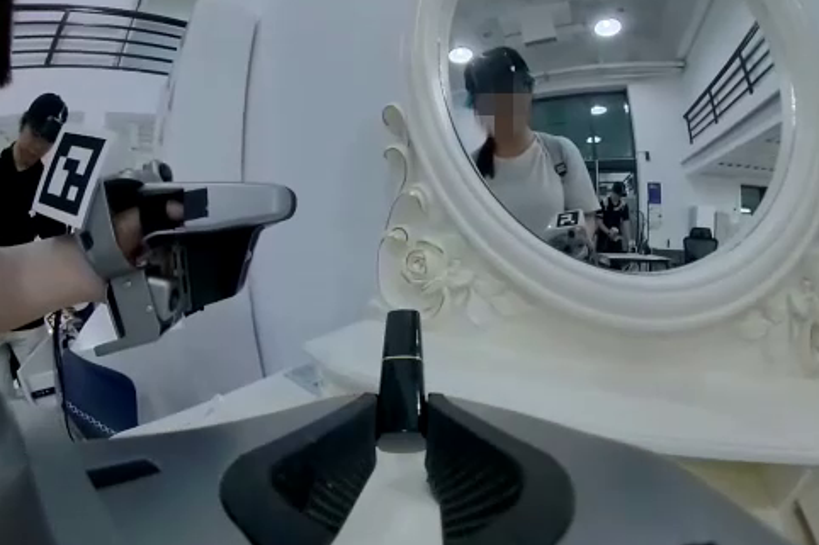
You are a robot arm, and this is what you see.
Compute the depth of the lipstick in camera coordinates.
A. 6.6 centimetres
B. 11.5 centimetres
B
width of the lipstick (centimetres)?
2.0 centimetres
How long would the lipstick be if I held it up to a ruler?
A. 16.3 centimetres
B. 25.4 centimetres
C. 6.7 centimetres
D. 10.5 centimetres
C
